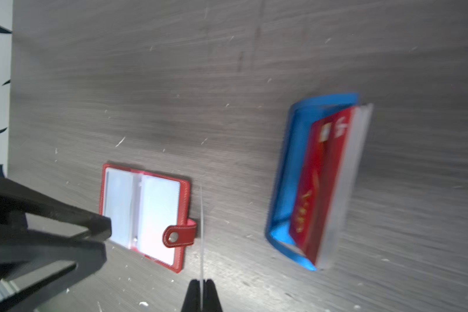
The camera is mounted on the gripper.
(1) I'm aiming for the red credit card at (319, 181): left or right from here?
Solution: right
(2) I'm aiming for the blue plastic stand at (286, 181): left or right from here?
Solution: right
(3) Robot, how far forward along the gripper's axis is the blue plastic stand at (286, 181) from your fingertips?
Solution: 8 cm
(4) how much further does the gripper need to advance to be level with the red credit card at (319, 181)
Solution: 5 cm
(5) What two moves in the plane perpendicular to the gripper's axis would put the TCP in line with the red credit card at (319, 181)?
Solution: right 7 cm and up 3 cm
